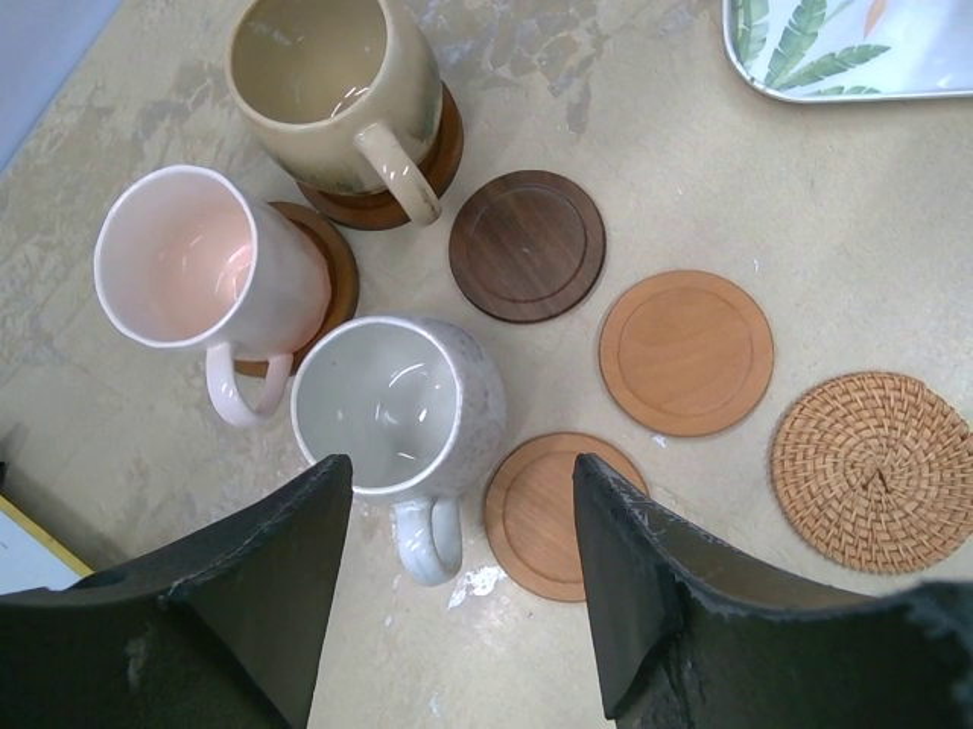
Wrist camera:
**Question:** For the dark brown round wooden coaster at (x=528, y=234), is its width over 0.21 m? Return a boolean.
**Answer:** false

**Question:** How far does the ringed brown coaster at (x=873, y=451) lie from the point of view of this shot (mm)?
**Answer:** 294

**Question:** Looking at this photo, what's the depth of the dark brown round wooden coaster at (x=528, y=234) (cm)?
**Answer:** 33.8

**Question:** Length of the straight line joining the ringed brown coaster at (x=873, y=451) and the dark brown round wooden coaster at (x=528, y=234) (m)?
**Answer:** 0.212

